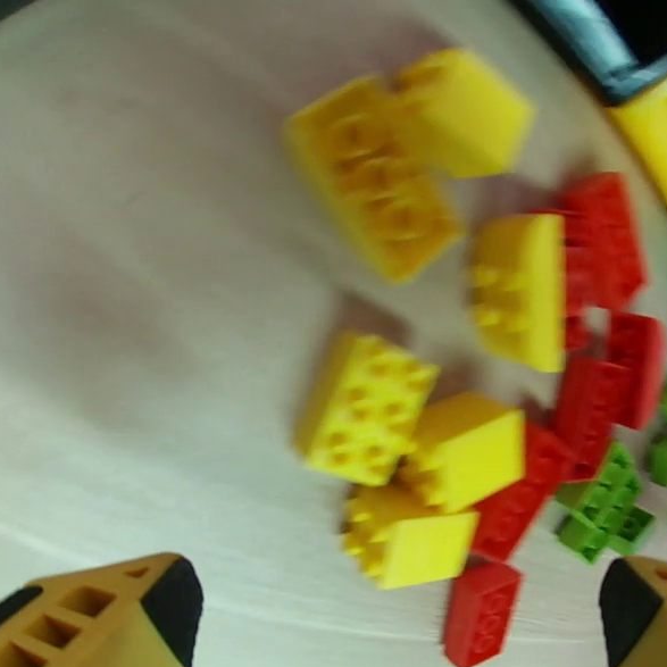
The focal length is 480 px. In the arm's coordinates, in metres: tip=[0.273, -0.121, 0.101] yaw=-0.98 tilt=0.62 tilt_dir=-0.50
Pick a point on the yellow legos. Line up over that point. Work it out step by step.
Yellow legos: pixel (370, 403)
Going straight down, the gripper lands at: (267, 445)
Offset right in the image ≈ 0.030 m
Offset up in the image ≈ 0.018 m
Image right, in the arm's axes = (cos(yaw), sin(yaw)) = (cos(-0.98), sin(-0.98)) = (0.557, -0.830)
Image up, in the arm's axes = (-sin(yaw), cos(yaw)) = (0.830, 0.557)
Move = offset right × image right + offset up × image up = 0.030 × (0.557, -0.830) + 0.018 × (0.830, 0.557) = (0.032, -0.015) m
New position = tip + move = (0.273, -0.121) + (0.032, -0.015) = (0.305, -0.136) m
Distance to move = √(0.032² + (-0.015)²) = 0.035 m
Lined up to begin with (within 0.02 m)? 0.035 ≥ 0.02, so no
